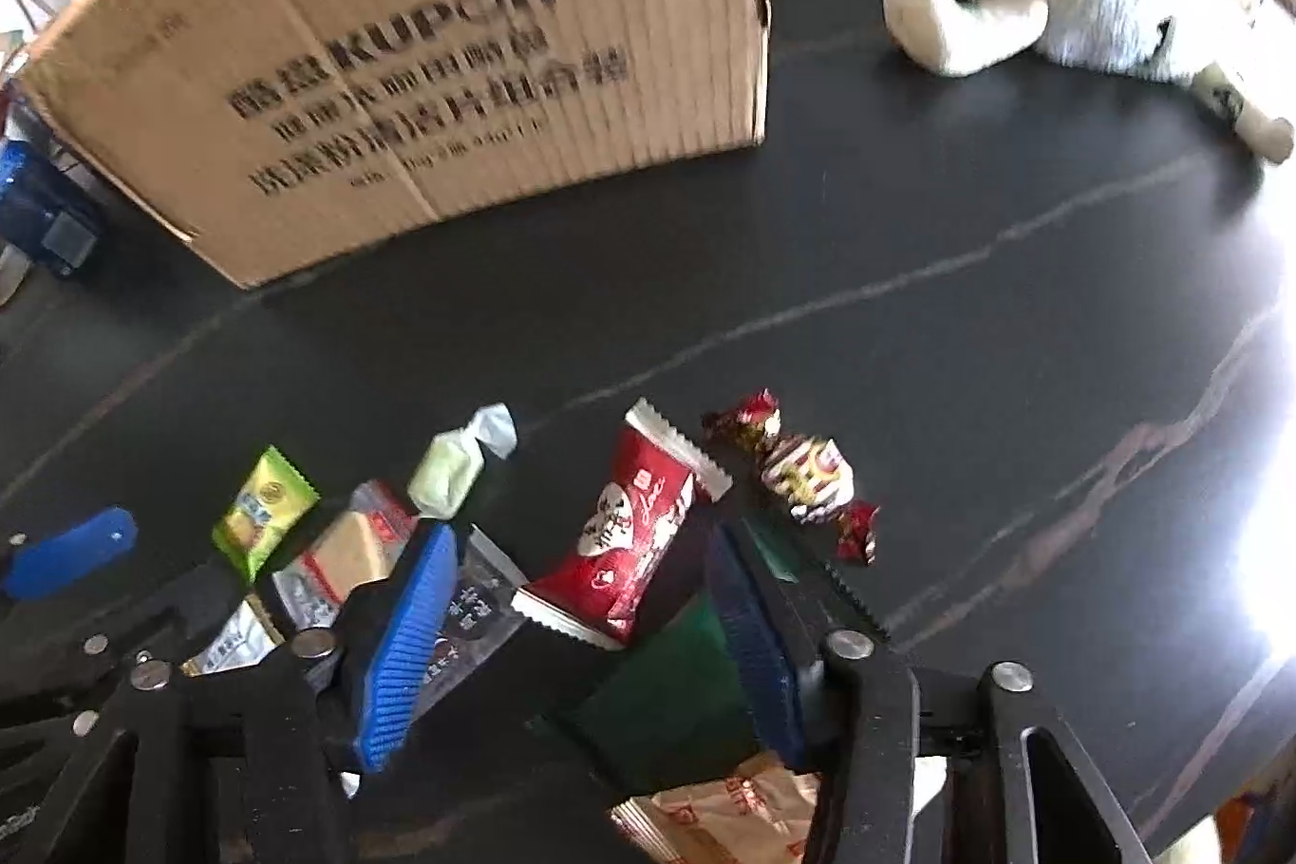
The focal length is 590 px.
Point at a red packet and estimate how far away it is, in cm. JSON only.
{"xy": [620, 555], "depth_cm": 14.8}
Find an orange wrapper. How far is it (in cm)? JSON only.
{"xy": [724, 831], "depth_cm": 10.2}
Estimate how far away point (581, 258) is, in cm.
20.7
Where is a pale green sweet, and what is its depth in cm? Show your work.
Position in the image: (459, 470)
Edges: (416, 509), (506, 407)
Size in the image = √((506 − 416)² + (509 − 407)²) = 136 px
Physical size ≈ 4.3 cm
Distance from the camera = focal length × physical size ÷ size in the image = 590 × 4.3 ÷ 136 = 18.7 cm
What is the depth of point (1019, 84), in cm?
19.6
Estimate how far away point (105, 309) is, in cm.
27.3
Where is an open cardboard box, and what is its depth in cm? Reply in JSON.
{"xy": [430, 52], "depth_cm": 14.4}
